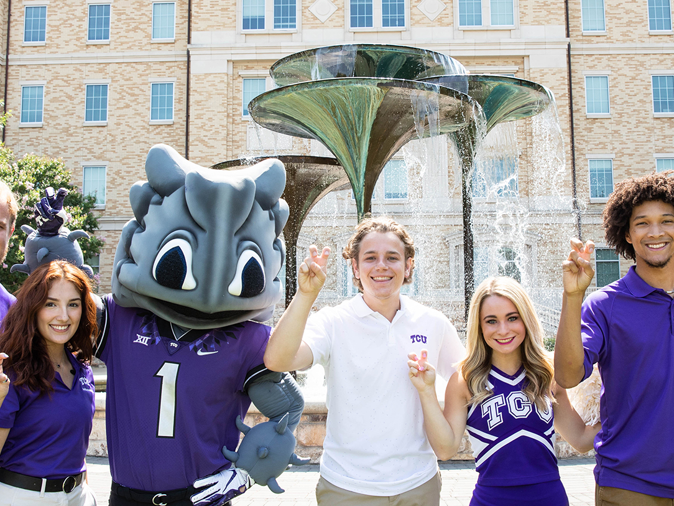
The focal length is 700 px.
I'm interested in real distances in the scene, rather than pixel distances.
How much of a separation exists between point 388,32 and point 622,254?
952 inches

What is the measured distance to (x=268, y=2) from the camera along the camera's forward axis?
2669 centimetres

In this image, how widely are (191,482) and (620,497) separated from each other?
1600 mm

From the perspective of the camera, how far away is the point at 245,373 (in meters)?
2.81

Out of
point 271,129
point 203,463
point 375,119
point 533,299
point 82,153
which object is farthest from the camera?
point 82,153

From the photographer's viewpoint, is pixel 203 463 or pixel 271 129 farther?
pixel 271 129

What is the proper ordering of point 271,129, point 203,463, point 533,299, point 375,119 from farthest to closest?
1. point 533,299
2. point 271,129
3. point 375,119
4. point 203,463

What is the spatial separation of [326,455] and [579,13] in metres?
27.7

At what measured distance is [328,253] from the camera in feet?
8.57

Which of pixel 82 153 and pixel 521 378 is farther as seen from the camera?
pixel 82 153

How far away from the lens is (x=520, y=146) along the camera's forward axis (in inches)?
1005

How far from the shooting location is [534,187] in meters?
25.8

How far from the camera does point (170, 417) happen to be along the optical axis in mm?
2634

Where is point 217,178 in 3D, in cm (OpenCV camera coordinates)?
(-47, -29, 276)

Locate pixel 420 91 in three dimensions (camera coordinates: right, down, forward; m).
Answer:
(0.91, -1.77, 7.66)

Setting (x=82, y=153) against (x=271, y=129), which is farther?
(x=82, y=153)

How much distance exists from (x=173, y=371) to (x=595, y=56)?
27.4m

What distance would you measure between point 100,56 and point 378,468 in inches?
1117

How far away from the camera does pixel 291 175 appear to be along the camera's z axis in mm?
9998

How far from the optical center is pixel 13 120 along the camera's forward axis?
91.7 feet

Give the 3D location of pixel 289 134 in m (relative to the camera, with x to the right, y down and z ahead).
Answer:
(-0.69, -1.74, 10.36)

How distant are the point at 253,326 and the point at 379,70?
6866 mm

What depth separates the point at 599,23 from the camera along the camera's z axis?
2683cm
